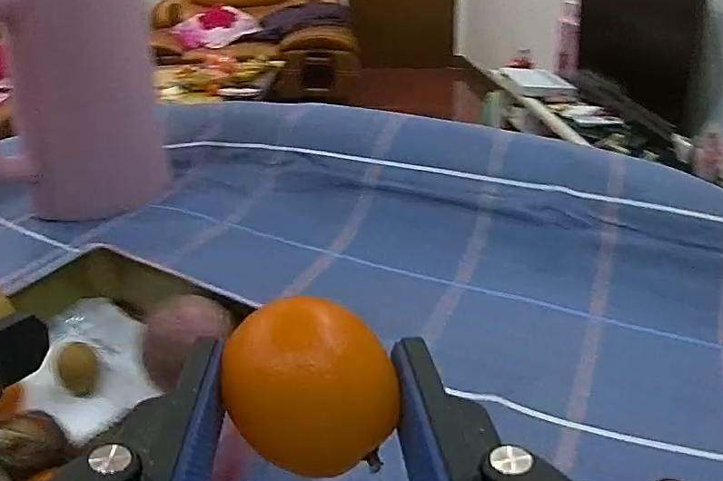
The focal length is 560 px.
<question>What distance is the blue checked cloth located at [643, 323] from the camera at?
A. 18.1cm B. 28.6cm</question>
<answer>B</answer>
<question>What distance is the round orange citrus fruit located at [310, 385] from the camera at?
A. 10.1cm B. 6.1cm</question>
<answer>A</answer>
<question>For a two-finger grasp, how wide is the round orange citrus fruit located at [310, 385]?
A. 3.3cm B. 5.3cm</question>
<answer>A</answer>
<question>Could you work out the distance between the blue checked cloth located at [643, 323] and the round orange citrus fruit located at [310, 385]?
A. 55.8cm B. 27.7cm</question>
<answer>B</answer>
